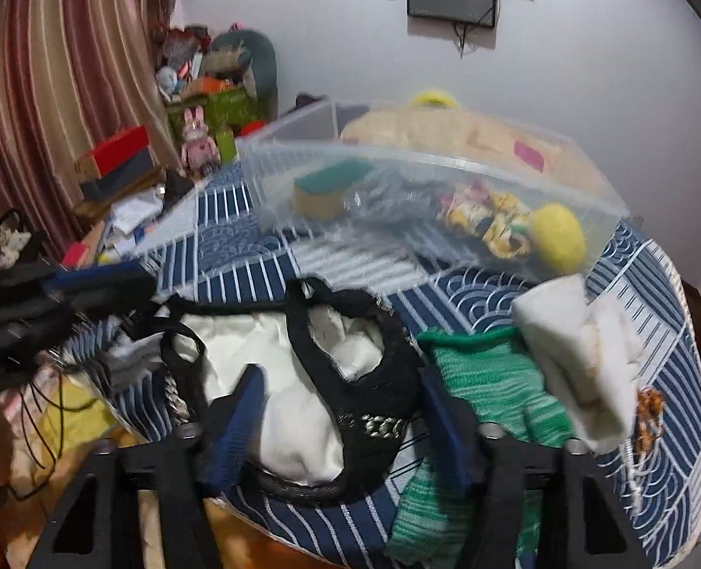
Prompt: Of the two, the spot at x=457, y=329 and the spot at x=369, y=409, which is closest to the camera?
Response: The spot at x=369, y=409 is nearer.

Prompt: At what distance from the camera does the spot at x=177, y=253 appear?
Response: Maybe 22.8 centimeters.

Prompt: Please compute the straight-line distance between the spot at x=429, y=81 and the spot at x=412, y=367.
Response: Looks like 155.6 centimeters.

Prompt: I want the one farther from the camera, the spot at x=326, y=91 or the spot at x=412, y=367.
Response: That would be the spot at x=326, y=91.

